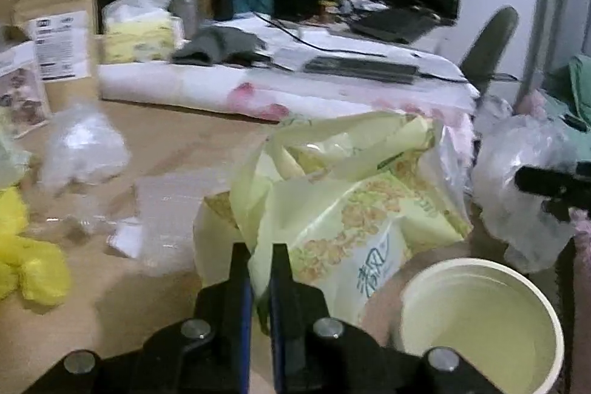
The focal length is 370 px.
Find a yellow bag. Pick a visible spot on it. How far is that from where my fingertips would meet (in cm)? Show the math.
Where the fingertips would meet: pixel (252, 255), depth ≈ 13.1 cm
Yellow bag: pixel (355, 194), depth ≈ 13.2 cm
Ahead = object depth − fingertip depth = 13.2 − 13.1 = 0.1 cm
Right of the fingertips ≈ 3.7 cm
Down from the fingertips ≈ -2.2 cm
Total distance = √(ahead² + right² + down²) = √(0.1² + 3.7² + (-2.2)²) = 4.3 cm
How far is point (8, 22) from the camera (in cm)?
43.9
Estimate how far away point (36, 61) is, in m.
0.470
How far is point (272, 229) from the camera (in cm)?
11.6
